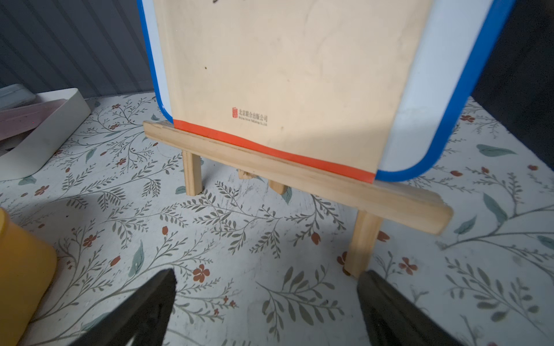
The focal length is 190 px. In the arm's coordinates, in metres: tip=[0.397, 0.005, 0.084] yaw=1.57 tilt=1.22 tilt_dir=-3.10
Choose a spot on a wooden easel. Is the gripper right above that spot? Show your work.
Wooden easel: pixel (299, 176)
Spot straight below the gripper: (281, 313)
Error right in the image ≈ 0.020 m
Error up in the image ≈ 0.053 m
Image right, in the arm's axes = (cos(yaw), sin(yaw)) = (cos(1.57), sin(1.57)) = (0.001, 1.000)
Image up, in the arm's axes = (-sin(yaw), cos(yaw)) = (-1.000, 0.001)
Move = error right × image right + error up × image up = 0.020 × (0.001, 1.000) + 0.053 × (-1.000, 0.001) = (-0.053, 0.020) m
Target = tip + move = (0.397, 0.005) + (-0.053, 0.020) = (0.344, 0.025) m
Distance to move = √((-0.053)² + 0.020²) = 0.057 m
Lined up (within 0.02 m)? 0.057 ≥ 0.02, so no
